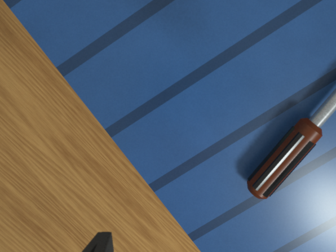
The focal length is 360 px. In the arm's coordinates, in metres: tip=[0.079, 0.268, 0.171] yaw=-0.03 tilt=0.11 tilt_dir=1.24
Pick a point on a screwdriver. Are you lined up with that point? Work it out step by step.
Screwdriver: at (299, 142)
Spot straight below the gripper: (211, 149)
Gap right in the image: about 0.055 m
Gap up in the image: about 0.012 m
Image right, in the arm's axes = (cos(yaw), sin(yaw)) = (cos(-0.03), sin(-0.03)) = (1.000, -0.030)
Image up, in the arm's axes = (-sin(yaw), cos(yaw)) = (0.030, 1.000)
Move = gap right * image right + gap up * image up = 0.055 * (1.000, -0.030) + 0.012 * (0.030, 1.000) = (0.055, 0.010) m
Goal = tip + move = (0.079, 0.268) + (0.055, 0.010) = (0.134, 0.278) m
Distance to move = sqrt(0.055^2 + 0.010^2) = 0.056 m
Lined up (within 0.02 m)? 0.056 >= 0.02, so no
